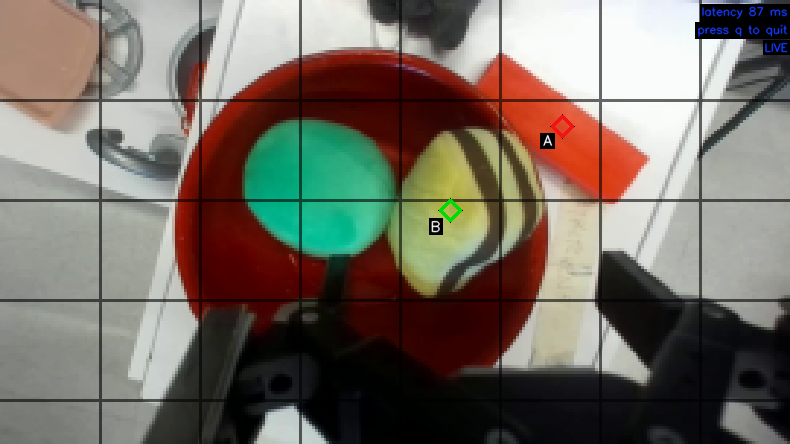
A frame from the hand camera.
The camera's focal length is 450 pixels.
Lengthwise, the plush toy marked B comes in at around 71 millimeters.
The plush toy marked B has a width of 51 millimeters.
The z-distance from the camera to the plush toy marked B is 164 millimeters.
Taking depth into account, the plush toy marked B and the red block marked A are 97 millimeters apart.
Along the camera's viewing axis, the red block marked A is 225 millimeters out.
